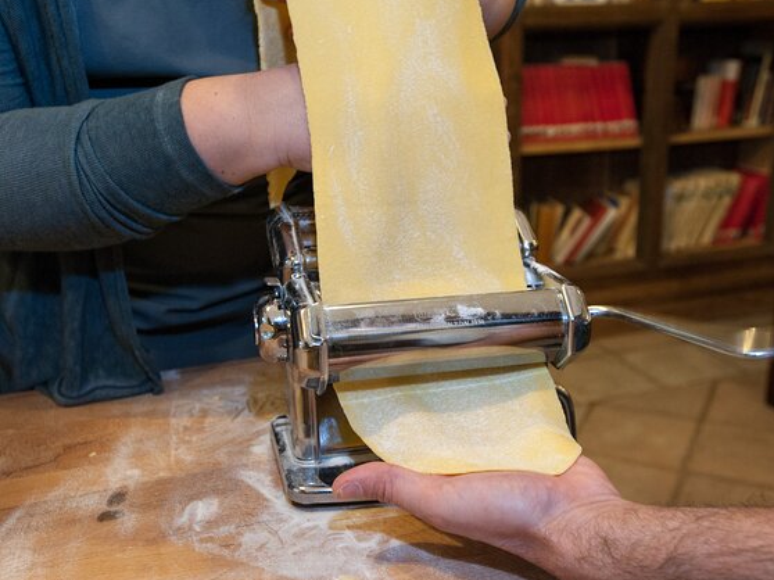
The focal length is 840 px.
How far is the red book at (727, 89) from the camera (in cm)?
284.0
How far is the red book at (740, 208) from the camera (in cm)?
297.7
